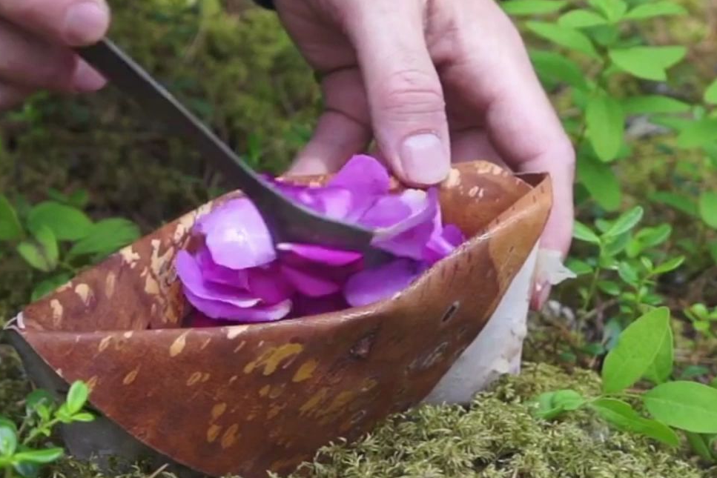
Between the surface at (x=408, y=320) and the surface at (x=130, y=179), the one lying at greater depth is the surface at (x=130, y=179).
The distance between the camera and the metal spoon comes out to 21 inches.
Seen from the camera, the surface at (x=496, y=462) lies at a depth of 22 inches.
From the viewpoint of this photo, the birch bark bowl is 21 inches away.
